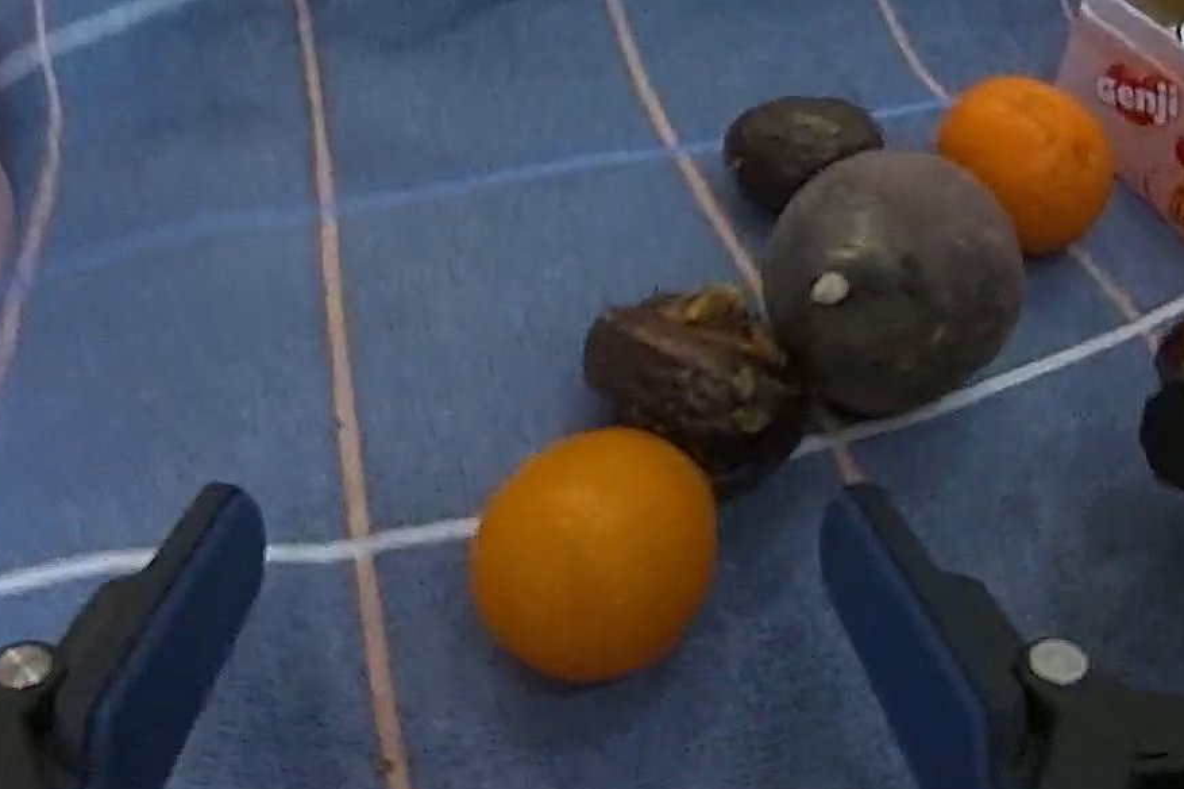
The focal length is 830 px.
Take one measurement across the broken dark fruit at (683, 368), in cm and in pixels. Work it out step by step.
Real size ≈ 3.7 cm
Endpoints: (641, 300), (755, 482)
Size in the image = sqrt((755 - 641)^2 + (482 - 300)^2) = 215 px
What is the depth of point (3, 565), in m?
0.13
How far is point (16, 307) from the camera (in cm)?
18.5
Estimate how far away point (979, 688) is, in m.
0.07
